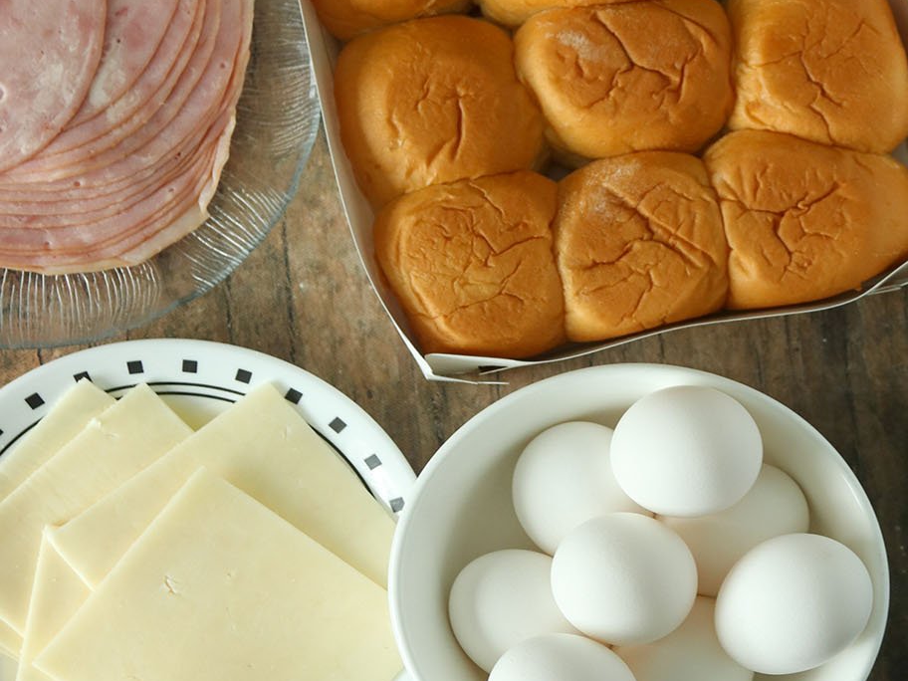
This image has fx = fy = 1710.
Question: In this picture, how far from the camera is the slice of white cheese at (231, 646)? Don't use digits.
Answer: sixty-four centimetres

